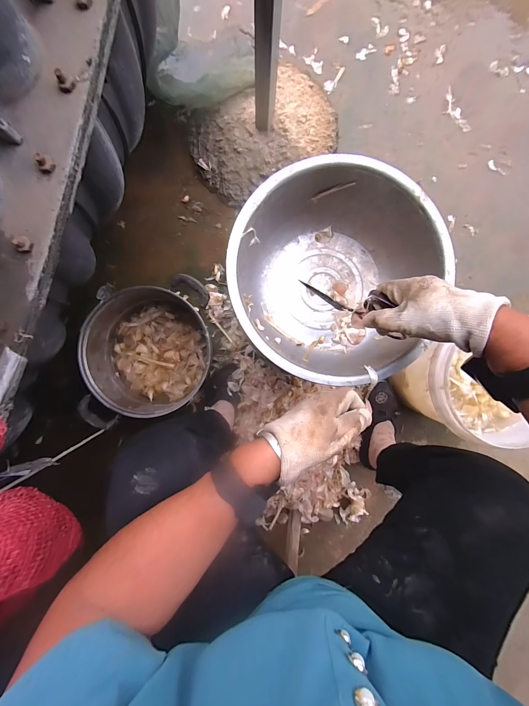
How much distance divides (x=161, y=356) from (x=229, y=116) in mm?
651

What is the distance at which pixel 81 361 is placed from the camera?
1.865 ft

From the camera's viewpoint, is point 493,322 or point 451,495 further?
point 451,495

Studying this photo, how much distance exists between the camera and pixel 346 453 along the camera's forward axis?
722 mm

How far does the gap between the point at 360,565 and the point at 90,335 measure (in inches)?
26.18

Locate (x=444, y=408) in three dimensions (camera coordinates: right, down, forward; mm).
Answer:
(347, 106, 517)

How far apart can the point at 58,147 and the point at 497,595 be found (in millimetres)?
671

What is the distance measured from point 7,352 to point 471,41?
1.262 m

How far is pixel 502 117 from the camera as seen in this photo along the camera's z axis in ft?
2.533

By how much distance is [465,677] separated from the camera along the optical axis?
8.71 inches

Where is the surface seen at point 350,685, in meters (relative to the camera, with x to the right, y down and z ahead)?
(0.055, 0.212, 0.171)

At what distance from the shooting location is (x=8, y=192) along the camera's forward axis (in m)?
0.261

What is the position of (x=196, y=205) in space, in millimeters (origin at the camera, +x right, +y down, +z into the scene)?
(-187, -406, 739)

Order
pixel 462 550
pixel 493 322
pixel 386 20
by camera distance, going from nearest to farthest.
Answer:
pixel 493 322, pixel 462 550, pixel 386 20

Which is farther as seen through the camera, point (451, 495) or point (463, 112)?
point (463, 112)

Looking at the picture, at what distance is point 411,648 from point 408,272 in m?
0.453

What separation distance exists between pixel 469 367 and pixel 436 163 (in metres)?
0.744

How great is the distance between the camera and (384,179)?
0.381m

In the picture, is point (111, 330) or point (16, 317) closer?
point (16, 317)

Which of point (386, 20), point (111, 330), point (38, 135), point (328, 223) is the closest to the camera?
point (38, 135)

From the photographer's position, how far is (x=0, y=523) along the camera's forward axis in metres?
0.247

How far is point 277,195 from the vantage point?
1.239 ft

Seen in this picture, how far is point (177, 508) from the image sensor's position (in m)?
0.249
